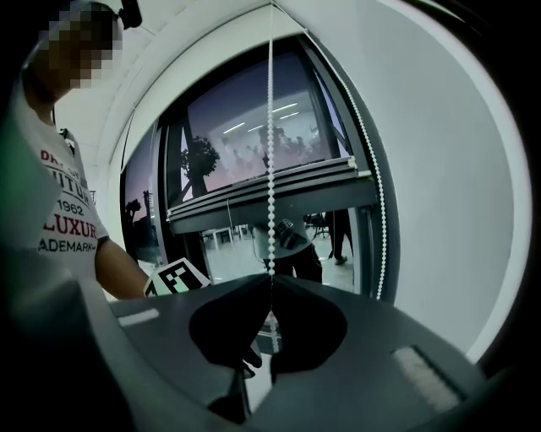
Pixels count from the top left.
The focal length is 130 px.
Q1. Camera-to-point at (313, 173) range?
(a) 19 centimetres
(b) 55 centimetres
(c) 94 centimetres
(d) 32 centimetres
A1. d

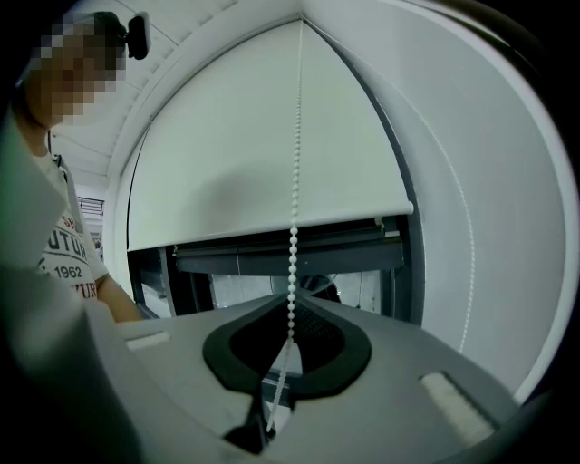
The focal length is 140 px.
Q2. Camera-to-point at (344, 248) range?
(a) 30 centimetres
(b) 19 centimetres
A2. a

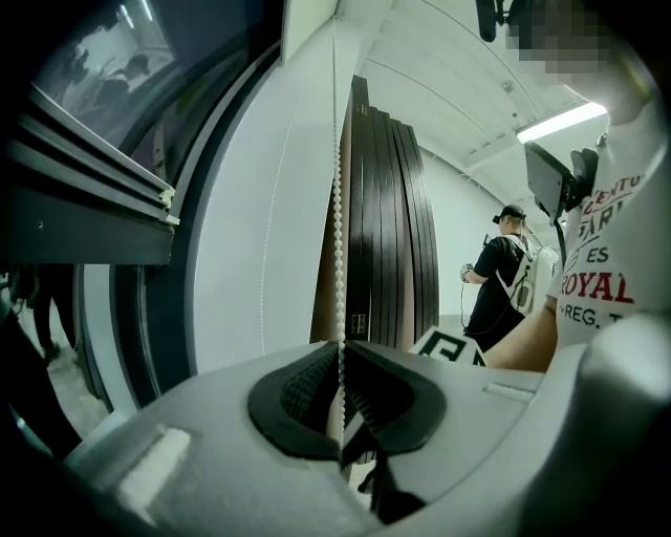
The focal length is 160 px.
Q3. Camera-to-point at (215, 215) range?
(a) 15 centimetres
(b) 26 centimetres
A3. b

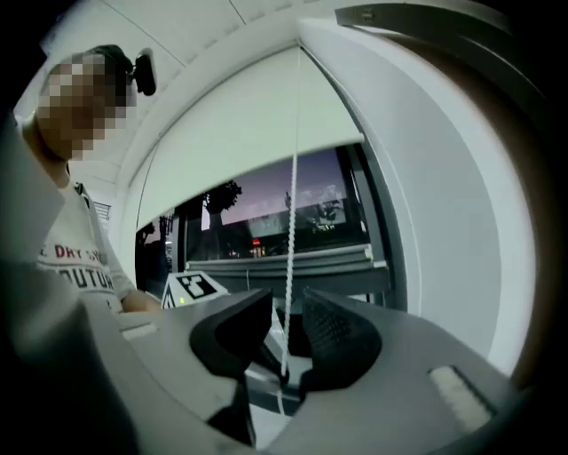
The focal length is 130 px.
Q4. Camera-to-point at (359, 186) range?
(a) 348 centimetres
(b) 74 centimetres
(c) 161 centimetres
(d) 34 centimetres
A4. d

